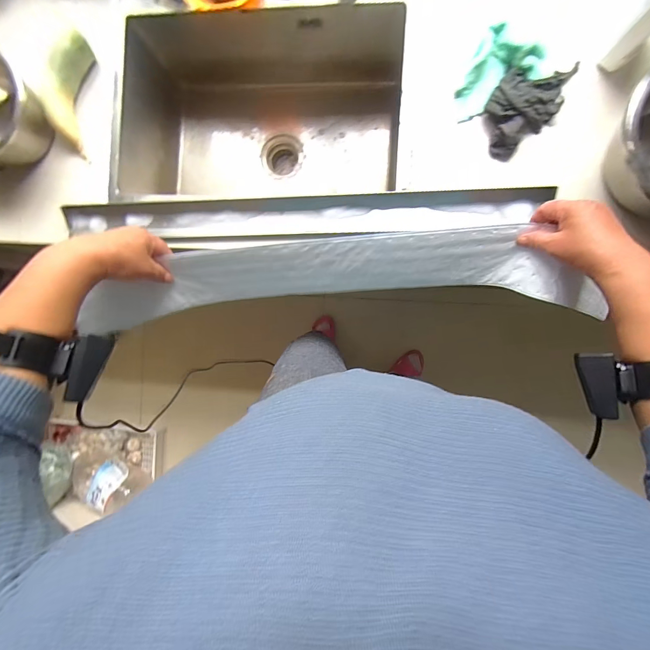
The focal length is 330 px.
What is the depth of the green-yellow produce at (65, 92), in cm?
65.0
